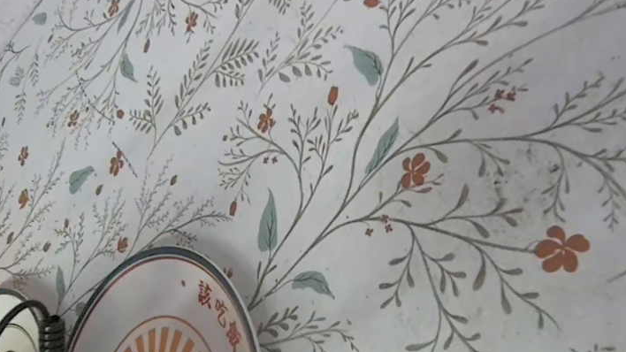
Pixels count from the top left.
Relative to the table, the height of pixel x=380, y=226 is 0.00 meters.
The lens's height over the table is 0.24 meters.
